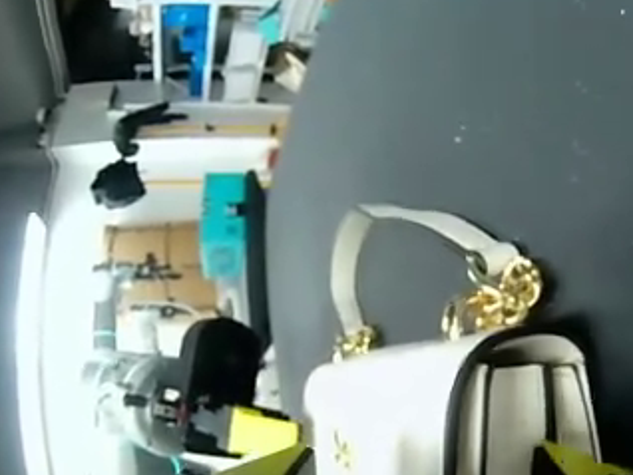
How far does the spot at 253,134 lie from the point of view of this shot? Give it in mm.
3674

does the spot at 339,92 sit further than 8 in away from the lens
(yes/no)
yes

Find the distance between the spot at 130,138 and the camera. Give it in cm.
327.2

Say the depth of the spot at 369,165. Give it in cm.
29.0

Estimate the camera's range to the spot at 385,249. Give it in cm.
25.9

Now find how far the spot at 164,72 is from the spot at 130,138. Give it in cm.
72.2

